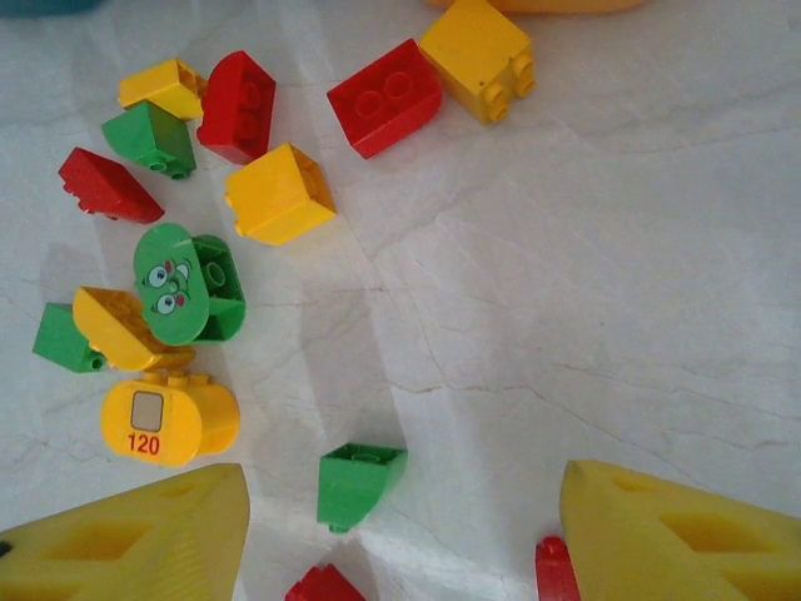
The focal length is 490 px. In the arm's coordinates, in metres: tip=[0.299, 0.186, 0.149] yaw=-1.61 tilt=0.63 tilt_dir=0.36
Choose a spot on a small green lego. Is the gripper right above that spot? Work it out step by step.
Small green lego: pixel (357, 481)
Where the gripper would land: (483, 410)
Gap right in the picture ≈ -0.050 m
Gap up in the picture ≈ -0.028 m
Picture right, in the arm's axes = (cos(yaw), sin(yaw)) = (cos(-1.61), sin(-1.61)) = (-0.039, -0.999)
Picture up, in the arm's axes = (-sin(yaw), cos(yaw)) = (0.999, -0.039)
Move = gap right · picture right + gap up · picture up = -0.050 · (-0.039, -0.999) + (-0.028) · (0.999, -0.039) = (-0.026, 0.051) m
Target = tip + move = (0.299, 0.186) + (-0.026, 0.051) = (0.273, 0.237) m
Distance to move = √((-0.026)² + 0.051²) = 0.057 m
Lined up (within 0.02 m)? 0.057 ≥ 0.02, so no
